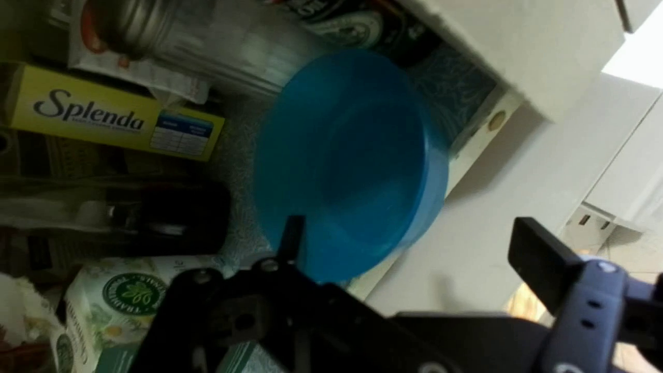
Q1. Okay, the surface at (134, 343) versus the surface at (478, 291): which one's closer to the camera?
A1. surface at (134, 343)

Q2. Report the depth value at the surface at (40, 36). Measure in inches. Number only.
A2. 11.1

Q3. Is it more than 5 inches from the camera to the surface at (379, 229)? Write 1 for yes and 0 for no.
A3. 1

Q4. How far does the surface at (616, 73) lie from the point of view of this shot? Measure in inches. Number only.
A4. 9.4

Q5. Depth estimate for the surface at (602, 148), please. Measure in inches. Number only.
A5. 9.4

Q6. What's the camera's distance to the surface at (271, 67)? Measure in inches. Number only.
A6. 8.7

